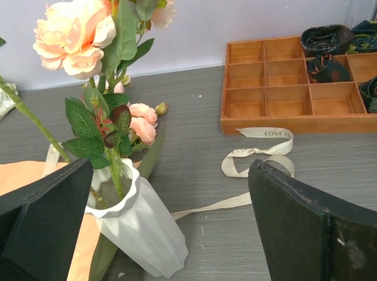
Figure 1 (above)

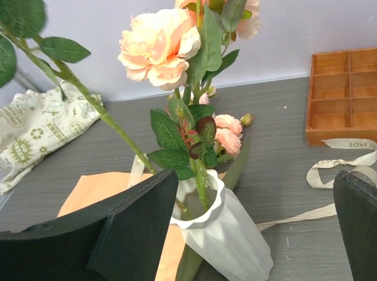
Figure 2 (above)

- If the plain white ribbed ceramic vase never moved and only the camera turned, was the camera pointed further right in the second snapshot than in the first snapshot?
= no
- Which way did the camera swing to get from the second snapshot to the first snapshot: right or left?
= right
